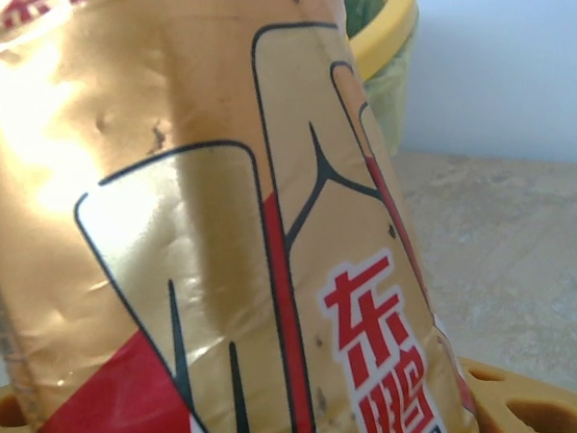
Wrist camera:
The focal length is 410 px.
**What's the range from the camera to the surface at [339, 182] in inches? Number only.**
2.4

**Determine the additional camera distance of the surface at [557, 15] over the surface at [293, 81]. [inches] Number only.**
14.8

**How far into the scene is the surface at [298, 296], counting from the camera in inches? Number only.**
2.1

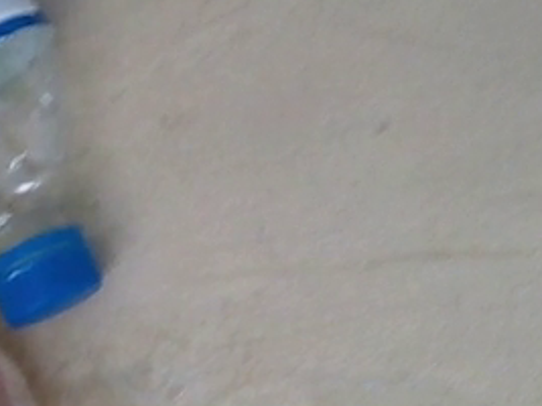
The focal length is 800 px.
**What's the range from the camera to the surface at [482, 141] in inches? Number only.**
8.3

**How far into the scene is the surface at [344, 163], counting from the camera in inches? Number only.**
8.6

